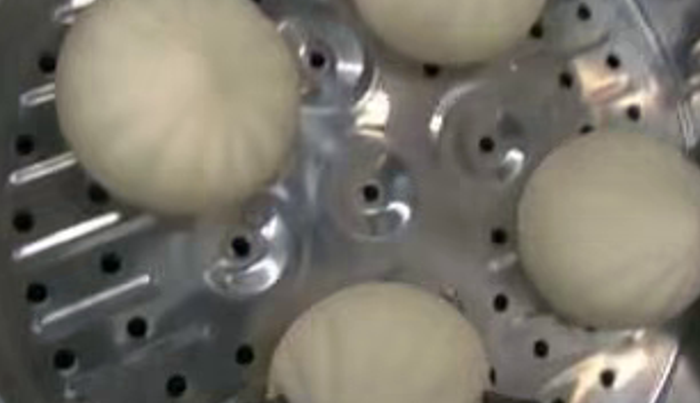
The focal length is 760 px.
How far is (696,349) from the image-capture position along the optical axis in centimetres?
27.2

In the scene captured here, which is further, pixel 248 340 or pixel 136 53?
pixel 248 340

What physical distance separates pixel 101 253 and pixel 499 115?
153 millimetres

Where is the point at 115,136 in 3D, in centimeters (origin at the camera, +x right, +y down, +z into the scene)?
(-6.8, -1.9, 21.9)

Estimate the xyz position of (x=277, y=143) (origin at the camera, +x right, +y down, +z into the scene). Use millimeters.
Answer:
(-23, -18, 240)

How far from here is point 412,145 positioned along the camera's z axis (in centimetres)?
28.0

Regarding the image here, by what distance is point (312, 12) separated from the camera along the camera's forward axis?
0.28 m

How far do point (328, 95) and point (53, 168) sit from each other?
97 millimetres

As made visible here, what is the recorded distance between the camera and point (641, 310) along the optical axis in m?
0.25

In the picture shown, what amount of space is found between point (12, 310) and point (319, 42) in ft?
0.46

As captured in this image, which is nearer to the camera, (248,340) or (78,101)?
(78,101)

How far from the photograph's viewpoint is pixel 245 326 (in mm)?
256

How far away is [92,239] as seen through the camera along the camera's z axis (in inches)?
9.74

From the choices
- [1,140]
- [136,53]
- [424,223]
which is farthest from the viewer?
[424,223]

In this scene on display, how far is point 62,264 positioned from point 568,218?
0.17 m

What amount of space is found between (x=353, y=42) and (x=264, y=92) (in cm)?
6.1

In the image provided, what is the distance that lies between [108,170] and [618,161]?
16.7 cm

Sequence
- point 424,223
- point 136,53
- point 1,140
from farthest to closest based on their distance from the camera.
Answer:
point 424,223 > point 1,140 > point 136,53

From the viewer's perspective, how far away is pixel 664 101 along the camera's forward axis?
0.30 meters

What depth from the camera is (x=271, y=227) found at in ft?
0.86

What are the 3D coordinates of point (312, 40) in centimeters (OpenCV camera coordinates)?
(-1.4, -5.8, 27.8)

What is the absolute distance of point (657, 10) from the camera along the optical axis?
299mm

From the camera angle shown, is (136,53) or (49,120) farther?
(49,120)
